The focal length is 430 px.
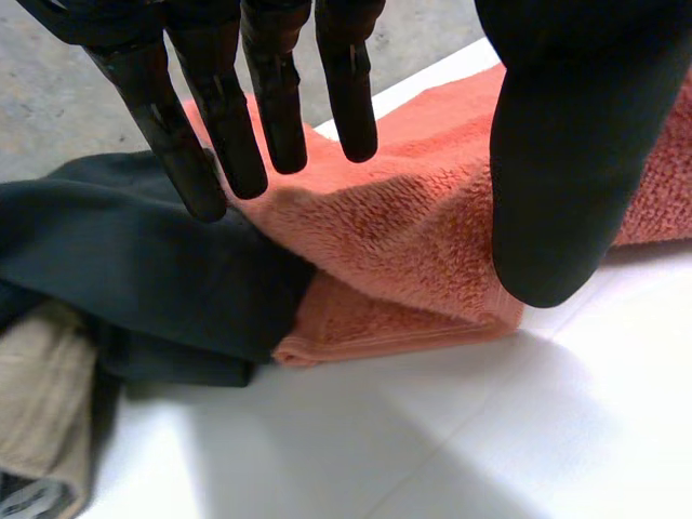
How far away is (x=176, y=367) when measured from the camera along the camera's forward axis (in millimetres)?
148

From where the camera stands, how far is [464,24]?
29.67 inches

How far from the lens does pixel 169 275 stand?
5.70 inches

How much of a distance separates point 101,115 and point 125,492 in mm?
508

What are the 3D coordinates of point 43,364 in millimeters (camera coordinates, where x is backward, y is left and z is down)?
(-138, 100, 34)

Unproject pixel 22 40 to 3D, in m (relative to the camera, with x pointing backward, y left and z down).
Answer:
(-0.458, 0.352, -0.242)

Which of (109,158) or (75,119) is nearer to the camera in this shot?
(109,158)

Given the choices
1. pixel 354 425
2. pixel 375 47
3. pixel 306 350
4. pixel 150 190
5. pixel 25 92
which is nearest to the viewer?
pixel 354 425

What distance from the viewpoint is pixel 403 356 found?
138 millimetres

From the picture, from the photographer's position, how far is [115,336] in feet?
0.489

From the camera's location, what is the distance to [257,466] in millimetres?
121

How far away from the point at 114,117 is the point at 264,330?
488 mm

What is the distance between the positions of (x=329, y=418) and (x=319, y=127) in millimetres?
574

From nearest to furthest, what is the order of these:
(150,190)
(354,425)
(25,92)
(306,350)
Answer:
(354,425) → (306,350) → (150,190) → (25,92)

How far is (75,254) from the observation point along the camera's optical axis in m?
0.137

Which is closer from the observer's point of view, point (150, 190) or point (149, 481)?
point (149, 481)

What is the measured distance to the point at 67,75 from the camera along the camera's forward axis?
0.483 meters

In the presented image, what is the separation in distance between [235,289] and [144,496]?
0.069m

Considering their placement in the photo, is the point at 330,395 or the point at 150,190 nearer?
the point at 330,395

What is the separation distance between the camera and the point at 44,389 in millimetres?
132

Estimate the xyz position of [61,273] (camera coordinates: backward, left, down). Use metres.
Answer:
(-0.134, 0.091, 0.003)

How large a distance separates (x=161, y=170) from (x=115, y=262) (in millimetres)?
179

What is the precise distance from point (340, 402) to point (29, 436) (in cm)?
9.0
